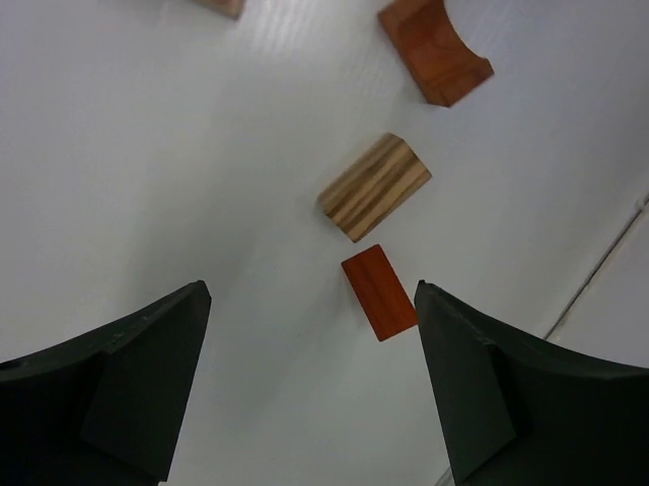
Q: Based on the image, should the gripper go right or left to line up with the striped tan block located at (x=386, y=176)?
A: right
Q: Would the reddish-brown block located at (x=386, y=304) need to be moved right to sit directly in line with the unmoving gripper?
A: No
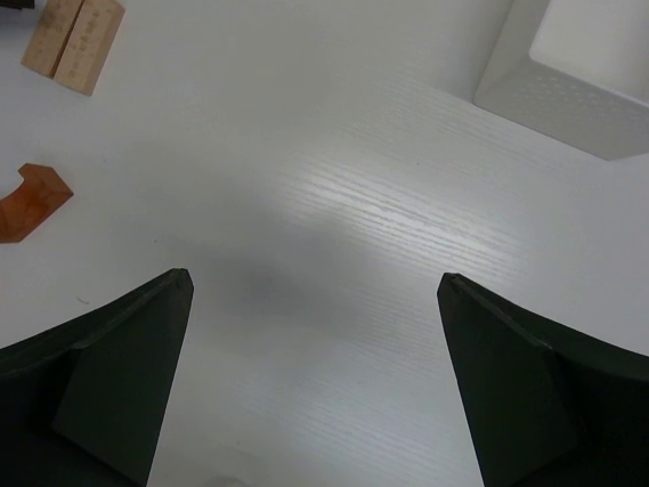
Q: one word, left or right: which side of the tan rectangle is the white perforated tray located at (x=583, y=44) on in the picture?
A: right
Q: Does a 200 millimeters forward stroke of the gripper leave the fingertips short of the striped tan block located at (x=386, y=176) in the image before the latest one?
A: No
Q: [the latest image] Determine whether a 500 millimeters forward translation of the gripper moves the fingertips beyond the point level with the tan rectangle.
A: Yes
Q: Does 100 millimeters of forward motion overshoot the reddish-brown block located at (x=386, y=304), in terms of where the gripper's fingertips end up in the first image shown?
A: Yes
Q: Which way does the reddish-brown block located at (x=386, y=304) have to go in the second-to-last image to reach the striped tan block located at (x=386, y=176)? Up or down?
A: up
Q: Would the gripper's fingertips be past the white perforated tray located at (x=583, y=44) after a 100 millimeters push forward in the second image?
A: No
